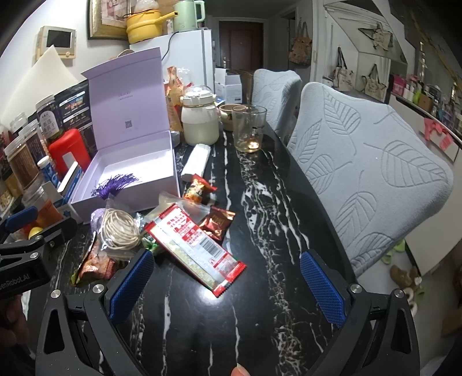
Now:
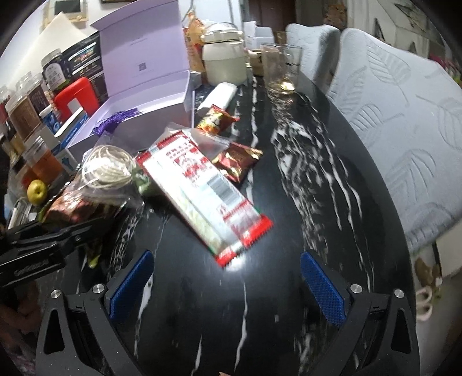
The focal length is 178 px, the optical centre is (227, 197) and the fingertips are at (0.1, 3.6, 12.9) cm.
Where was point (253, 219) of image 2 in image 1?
[233, 265]
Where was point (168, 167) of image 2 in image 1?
[171, 234]
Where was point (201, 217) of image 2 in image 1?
[199, 267]
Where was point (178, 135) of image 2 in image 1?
[173, 207]
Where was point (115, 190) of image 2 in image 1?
[128, 250]
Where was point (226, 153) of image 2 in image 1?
[210, 218]
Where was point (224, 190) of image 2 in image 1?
[211, 248]
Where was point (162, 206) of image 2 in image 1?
[166, 259]
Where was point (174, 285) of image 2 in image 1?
[187, 313]
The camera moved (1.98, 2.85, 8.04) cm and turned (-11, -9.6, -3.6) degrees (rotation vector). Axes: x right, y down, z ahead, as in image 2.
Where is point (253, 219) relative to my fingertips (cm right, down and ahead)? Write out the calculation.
Match in image 1: (233, 265)
Lens distortion: too large to triangulate
Estimated depth ≈ 15.0 cm
Right of the camera = (x - centre x) × depth / focal length = (253 - 227) × 15.0 / 178 = 2.2 cm
Down from the camera = (y - centre y) × depth / focal length = (219 - 197) × 15.0 / 178 = 1.9 cm
From the fingertips = (right, down, depth) - fingertips = (2.2, 1.9, 15.0) - (0.1, 3.6, 12.9) = (2.1, -1.7, 2.1) cm
Would closing now pinch that exact spot? no
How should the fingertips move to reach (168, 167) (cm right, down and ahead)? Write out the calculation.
Match in image 1: (171, 234)
Lens distortion: small
Corrected for the turn = (171, 234) rotated by (11, 9.6, 3.6) degrees = (202, 196)
Parallax in x = 202 - 168 = 34 px
Pixels from centre = 202 - 227 = -25 px
Depth = (focal length × move right - pixels from centre × move ahead) / parallax = (178 × 1.98 - (-25) × 8.04) / 34 = (352.44 - (-201)) / 34 = 553.44 / 34 = 16.3 cm
Right of the camera ≈ -5.7 cm
Down from the camera ≈ -2.8 cm
From the fingertips = (right, down, depth) - fingertips = (-5.7, -2.8, 16.3) - (0.1, 3.6, 12.9) = (-5.8, -6.4, 3.4) cm
Would closing now pinch that exact spot? no
